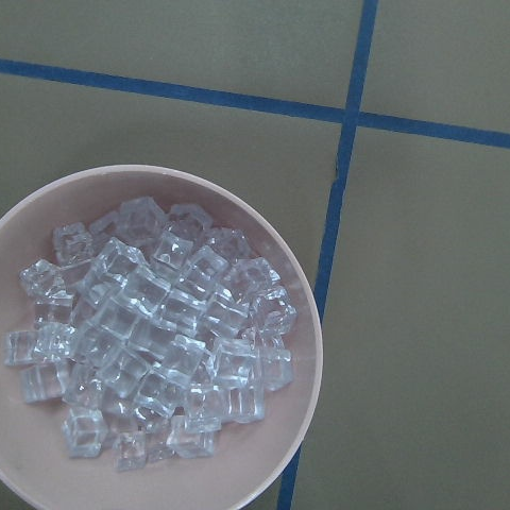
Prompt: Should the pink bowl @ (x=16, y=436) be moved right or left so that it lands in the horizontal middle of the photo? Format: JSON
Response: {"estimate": "right"}

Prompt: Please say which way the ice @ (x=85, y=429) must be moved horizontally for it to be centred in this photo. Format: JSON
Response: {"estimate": "right"}

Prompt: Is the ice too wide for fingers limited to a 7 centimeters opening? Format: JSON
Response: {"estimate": false}

